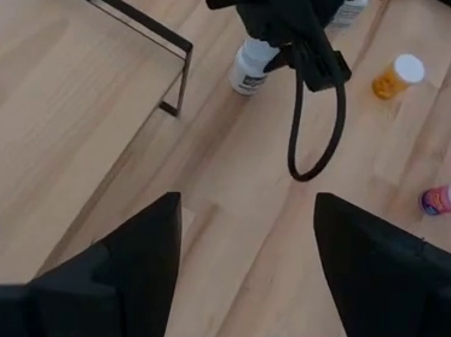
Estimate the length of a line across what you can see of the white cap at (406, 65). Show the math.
Physical size ~ 4.5 cm
Edges: (398, 57), (421, 80)
Size in the image = sqrt((421 - 398)**2 + (80 - 57)**2) = 33 px
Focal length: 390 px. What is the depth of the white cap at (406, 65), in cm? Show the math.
Depth = focal length * physical size / size in the image = 390 * 4.5 / 33 = 53.2 cm
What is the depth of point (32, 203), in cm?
33.8
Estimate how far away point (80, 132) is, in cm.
36.2
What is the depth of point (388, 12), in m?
0.65
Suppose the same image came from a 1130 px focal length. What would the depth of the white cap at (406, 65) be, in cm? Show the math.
Depth = focal length * physical size / size in the image = 1130 * 4.5 / 33 = 154.1 cm
